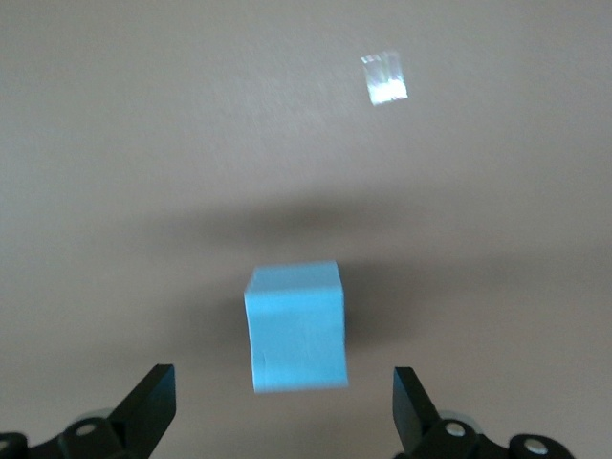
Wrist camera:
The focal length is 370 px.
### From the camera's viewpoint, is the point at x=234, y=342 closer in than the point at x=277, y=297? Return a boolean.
False

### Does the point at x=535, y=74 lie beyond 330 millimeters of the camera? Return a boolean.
False

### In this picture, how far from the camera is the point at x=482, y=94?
246 millimeters.

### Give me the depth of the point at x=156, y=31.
234 millimeters.

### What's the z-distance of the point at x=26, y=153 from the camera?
249 millimeters.

